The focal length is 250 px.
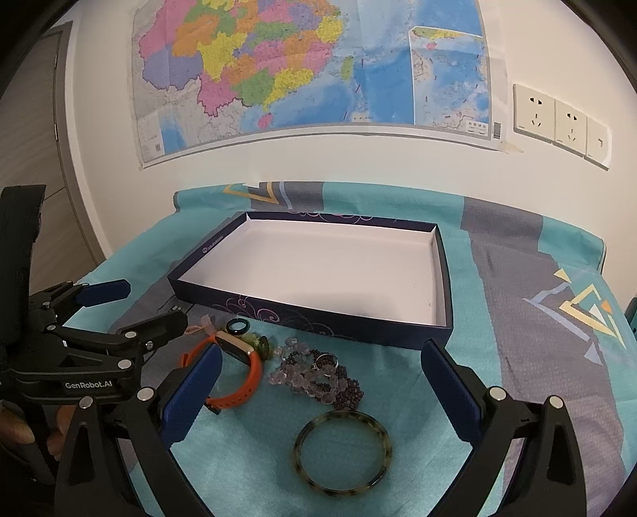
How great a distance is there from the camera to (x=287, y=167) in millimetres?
449

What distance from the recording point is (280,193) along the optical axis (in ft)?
1.52

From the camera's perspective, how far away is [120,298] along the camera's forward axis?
0.17 m

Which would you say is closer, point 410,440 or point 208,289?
point 410,440

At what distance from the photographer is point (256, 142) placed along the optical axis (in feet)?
1.43

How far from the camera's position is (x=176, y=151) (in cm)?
51.0

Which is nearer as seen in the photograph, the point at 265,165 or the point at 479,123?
the point at 479,123

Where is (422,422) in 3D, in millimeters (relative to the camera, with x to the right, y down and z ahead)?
(70, 101, 134)

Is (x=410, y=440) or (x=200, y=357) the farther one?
(x=410, y=440)

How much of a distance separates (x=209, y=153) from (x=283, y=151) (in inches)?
8.04

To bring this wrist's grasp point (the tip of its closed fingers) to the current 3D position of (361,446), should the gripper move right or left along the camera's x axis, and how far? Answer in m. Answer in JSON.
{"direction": "right", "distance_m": 0.026}

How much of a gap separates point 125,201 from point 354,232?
951 mm

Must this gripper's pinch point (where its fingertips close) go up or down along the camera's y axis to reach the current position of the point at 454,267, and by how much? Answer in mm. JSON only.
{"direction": "up", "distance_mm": 46}

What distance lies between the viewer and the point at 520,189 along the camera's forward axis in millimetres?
299

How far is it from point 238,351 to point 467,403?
165mm

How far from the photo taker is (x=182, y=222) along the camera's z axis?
480mm

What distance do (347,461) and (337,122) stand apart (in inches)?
17.93

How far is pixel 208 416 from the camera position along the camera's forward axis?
148 millimetres

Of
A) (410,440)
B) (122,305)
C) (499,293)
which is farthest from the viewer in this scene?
(122,305)

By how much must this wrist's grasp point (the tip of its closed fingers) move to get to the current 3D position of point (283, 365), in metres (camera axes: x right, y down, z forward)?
(-0.029, 0.032, 0.046)

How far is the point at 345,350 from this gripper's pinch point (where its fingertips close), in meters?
0.07

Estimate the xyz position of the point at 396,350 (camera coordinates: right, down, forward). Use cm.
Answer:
(6.3, 6.2, 18.8)

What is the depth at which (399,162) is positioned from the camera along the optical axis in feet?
1.21

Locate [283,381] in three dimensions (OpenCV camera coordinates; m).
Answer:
(-0.026, 0.077, 0.163)

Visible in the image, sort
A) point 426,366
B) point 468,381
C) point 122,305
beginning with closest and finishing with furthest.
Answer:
point 468,381 → point 426,366 → point 122,305

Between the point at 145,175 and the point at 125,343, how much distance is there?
0.79m

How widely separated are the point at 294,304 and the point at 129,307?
23.3 centimetres
